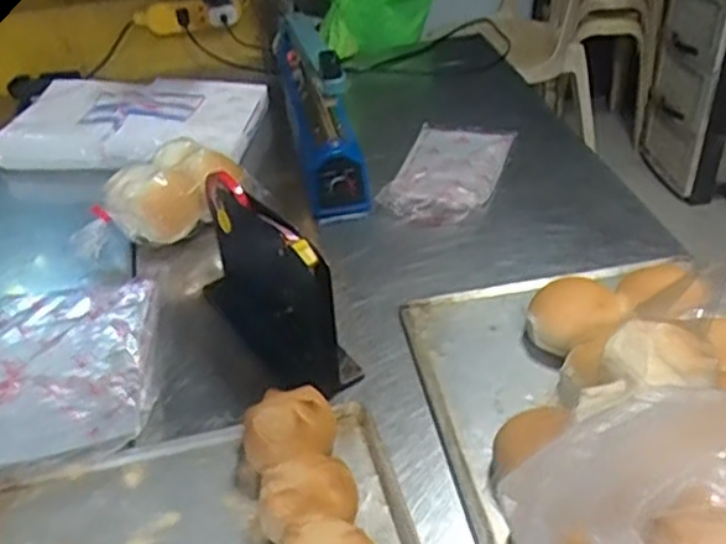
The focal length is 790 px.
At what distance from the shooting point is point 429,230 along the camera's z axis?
0.93 metres

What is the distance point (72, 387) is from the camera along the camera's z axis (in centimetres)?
64.5

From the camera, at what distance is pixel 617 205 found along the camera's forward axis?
3.216 ft

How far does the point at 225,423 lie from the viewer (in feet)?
2.30

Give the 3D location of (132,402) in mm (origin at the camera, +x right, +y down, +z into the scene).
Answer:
(-196, 111, 678)

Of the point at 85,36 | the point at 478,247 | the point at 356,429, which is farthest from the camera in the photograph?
the point at 85,36

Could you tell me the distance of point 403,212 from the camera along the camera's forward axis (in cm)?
93.3

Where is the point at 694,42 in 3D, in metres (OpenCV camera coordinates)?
(0.728, -0.504, 1.729)

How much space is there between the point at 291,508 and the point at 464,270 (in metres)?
0.43

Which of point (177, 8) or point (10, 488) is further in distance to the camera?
point (177, 8)

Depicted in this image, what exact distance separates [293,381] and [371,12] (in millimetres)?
804

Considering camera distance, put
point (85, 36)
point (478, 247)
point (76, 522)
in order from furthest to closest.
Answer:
point (85, 36) > point (478, 247) > point (76, 522)

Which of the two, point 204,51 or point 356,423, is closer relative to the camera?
point 356,423

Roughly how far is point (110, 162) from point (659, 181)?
1.44 m

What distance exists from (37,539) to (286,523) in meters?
0.20

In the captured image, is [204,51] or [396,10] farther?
[396,10]

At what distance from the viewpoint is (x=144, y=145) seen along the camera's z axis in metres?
1.02

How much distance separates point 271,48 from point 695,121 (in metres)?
1.13

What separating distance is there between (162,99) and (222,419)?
20.80 inches

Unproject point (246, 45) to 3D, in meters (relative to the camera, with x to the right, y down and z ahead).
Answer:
(-0.169, -0.331, 1.157)

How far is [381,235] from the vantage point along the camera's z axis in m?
0.93

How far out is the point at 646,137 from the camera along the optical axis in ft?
6.50

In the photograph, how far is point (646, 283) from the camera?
0.70 metres
